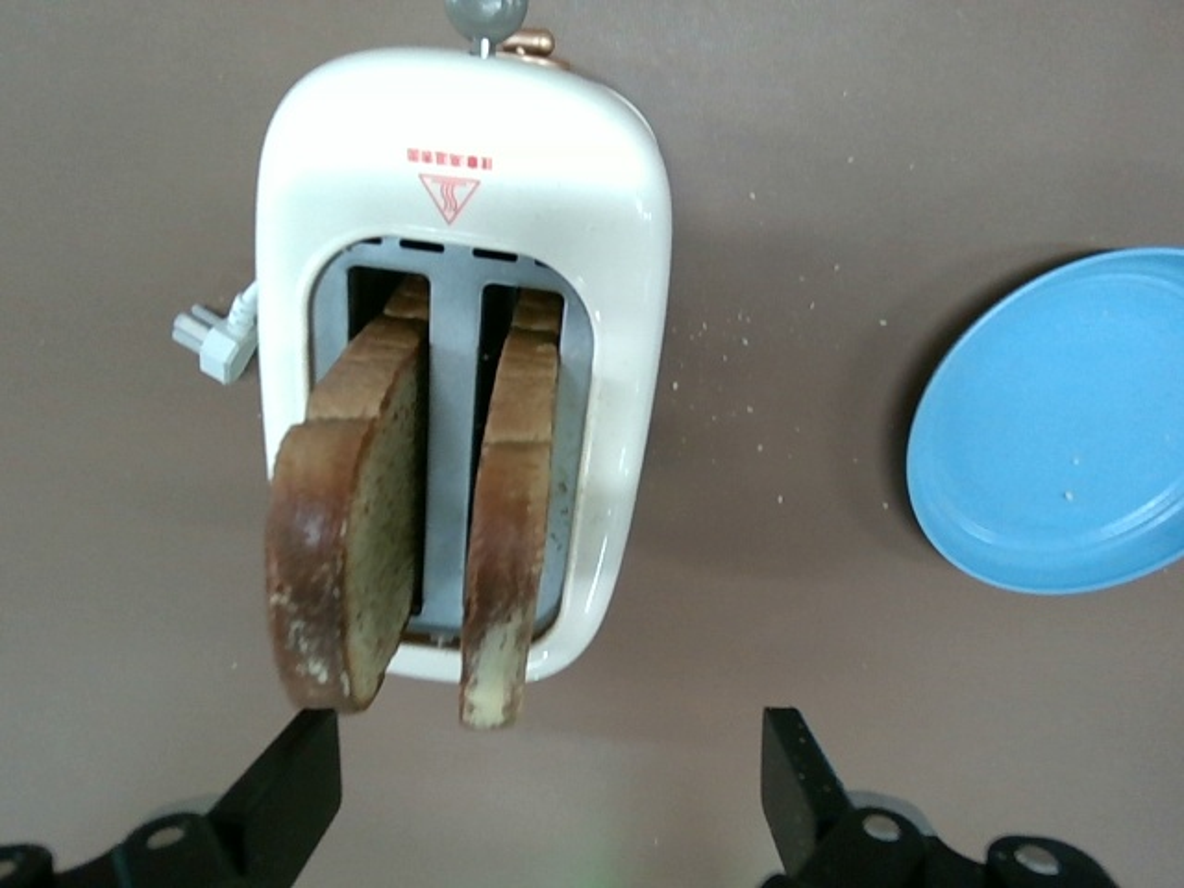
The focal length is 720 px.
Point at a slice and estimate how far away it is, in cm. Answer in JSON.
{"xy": [343, 535], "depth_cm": 17.4}
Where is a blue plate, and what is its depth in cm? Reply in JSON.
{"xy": [1046, 439], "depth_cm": 39.9}
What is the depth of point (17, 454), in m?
0.426
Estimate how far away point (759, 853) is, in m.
0.557
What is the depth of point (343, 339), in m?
0.227
